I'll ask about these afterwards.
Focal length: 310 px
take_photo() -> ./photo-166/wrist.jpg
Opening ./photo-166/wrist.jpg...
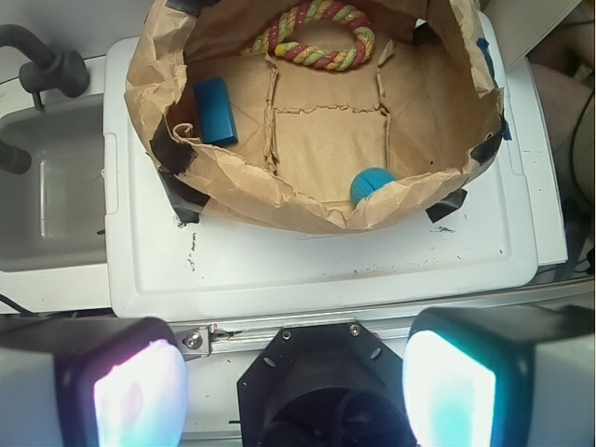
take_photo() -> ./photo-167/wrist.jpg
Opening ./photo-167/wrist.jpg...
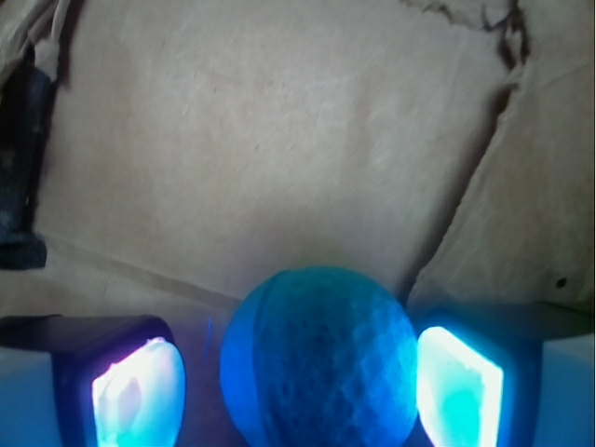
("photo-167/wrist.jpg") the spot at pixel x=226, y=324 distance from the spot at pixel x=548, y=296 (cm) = 9.1
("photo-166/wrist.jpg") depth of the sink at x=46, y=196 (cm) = 33.6
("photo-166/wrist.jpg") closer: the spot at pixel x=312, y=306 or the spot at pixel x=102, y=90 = spot at pixel x=312, y=306
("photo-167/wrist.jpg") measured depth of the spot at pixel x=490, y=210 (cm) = 7.7
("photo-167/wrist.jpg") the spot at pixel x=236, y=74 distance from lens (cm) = 7.4
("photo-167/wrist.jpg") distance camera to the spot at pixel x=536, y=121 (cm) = 7.4
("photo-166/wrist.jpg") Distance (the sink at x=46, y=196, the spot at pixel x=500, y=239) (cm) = 48.5
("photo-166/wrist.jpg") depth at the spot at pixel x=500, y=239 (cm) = 28.2
